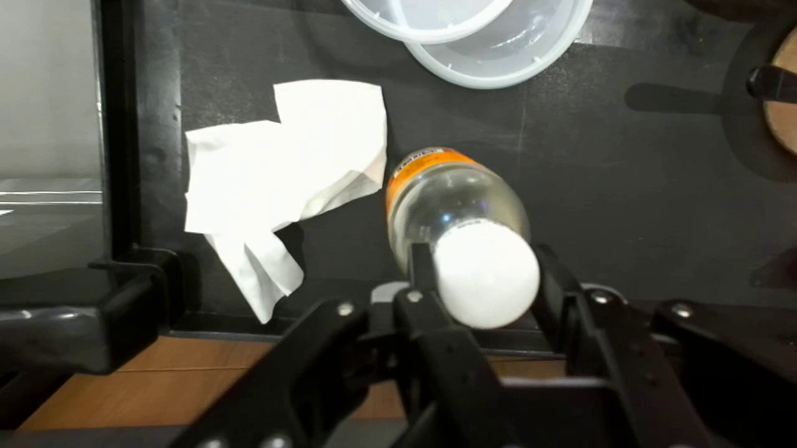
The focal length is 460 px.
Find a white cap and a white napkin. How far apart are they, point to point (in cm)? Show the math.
White cap: at (485, 259), depth ≈ 14.6 cm
White napkin: at (278, 172), depth ≈ 27.0 cm
Offset across the image ≈ 10.8 cm
Depth offset = 27.0 - 14.6 = 12.4 cm
Distance = √(offset across the image² + depth offset²) = √(10.8² + 12.4²) = 16.4 cm
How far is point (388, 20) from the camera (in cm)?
25.7
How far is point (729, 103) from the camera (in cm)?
28.6
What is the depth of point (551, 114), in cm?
28.3
